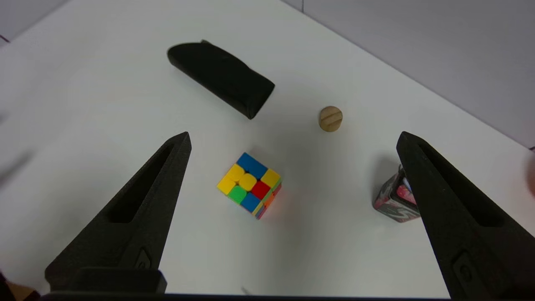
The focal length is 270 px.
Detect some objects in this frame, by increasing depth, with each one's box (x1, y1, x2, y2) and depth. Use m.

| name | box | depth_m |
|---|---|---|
| small black box | [373, 168, 420, 222] | 0.290 |
| rubik's cube | [217, 153, 282, 219] | 0.323 |
| round wooden disc | [319, 106, 343, 132] | 0.396 |

